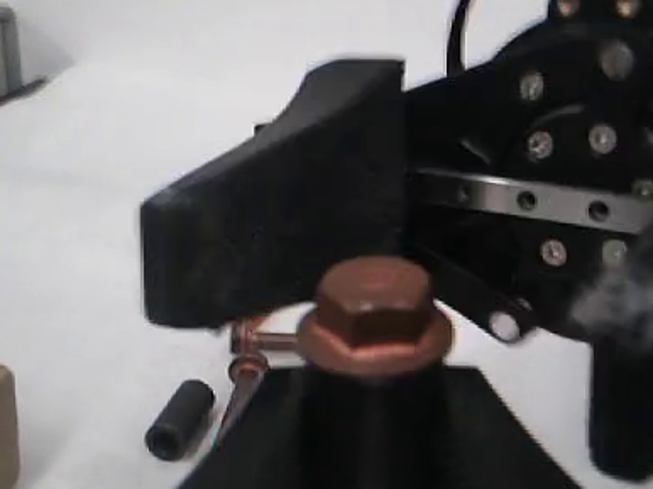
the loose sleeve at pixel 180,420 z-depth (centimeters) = 35.5
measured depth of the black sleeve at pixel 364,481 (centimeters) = 10.9
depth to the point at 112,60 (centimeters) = 85.9
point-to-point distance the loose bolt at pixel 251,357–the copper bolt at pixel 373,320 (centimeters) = 31.1
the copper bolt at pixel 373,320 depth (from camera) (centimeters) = 10.4
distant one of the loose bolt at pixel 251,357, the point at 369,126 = loose bolt at pixel 251,357
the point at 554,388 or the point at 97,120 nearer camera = point at 554,388
